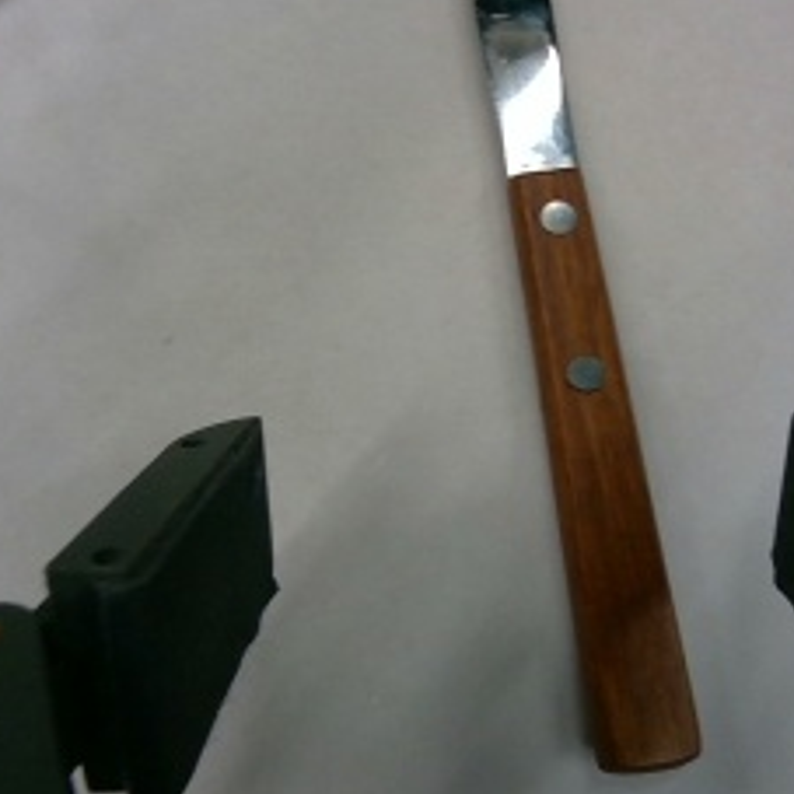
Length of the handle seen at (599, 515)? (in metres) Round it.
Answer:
I'd guess 0.10 metres.
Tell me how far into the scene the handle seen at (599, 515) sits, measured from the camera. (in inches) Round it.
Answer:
Somewhere near 5 inches.
